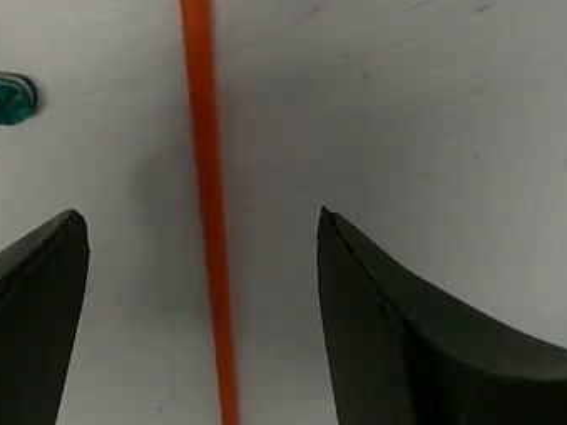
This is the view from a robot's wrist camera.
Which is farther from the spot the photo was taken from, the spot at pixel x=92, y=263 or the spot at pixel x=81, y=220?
The spot at pixel x=92, y=263.
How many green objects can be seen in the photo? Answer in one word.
One
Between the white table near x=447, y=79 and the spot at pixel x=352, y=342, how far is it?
About 81 mm, straight-line.
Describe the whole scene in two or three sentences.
A pale grey-white surface with small dark specks fills the view, and a long, thin orange-red strip runs down it from the top edge to the bottom. A dark green object is partly cut off at the left edge. Two dark gripper fingers reach in from the lower left and lower right.
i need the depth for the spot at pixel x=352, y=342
112 mm from the camera.
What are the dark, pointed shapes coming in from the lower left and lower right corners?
They are the fingers of the gripper.
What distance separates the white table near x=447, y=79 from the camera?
165 mm or so.
